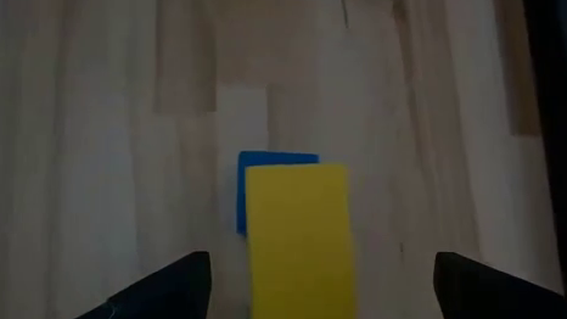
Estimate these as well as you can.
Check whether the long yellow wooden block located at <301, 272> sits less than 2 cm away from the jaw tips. Yes.
